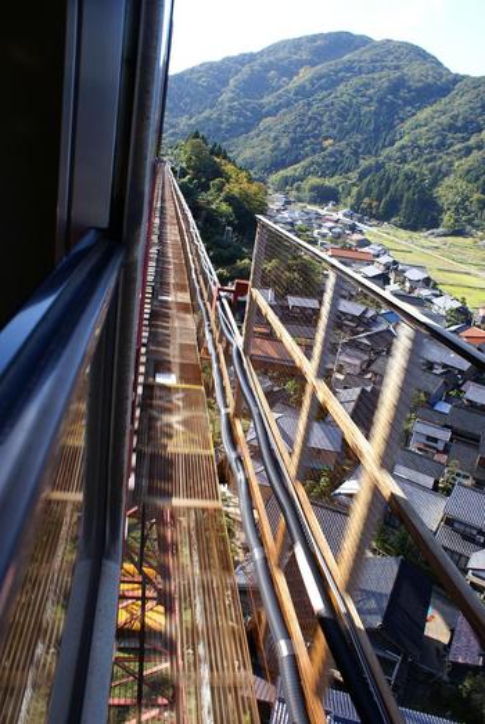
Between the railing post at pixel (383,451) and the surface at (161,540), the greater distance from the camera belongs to the surface at (161,540).
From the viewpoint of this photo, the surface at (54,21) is 6.2 feet away.
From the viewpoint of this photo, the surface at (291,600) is 10.5 feet away.
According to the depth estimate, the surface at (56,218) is 6.7 feet from the camera.
